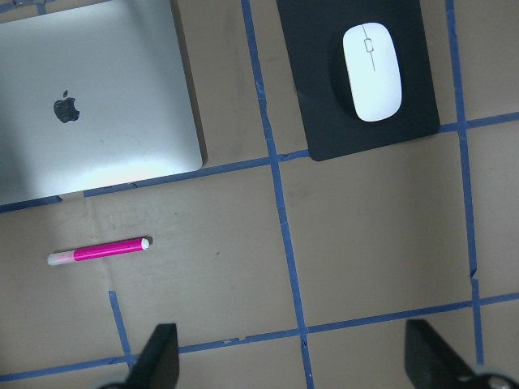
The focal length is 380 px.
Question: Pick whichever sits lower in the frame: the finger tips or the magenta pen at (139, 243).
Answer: The finger tips.

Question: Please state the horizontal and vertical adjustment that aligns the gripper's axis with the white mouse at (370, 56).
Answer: Right: 11.4 centimetres, up: 18.6 centimetres.

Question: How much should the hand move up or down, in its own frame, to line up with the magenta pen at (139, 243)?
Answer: Down: 4.2 centimetres.

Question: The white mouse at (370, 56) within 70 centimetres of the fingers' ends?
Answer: Yes.

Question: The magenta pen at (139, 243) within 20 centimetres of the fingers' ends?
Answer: No.

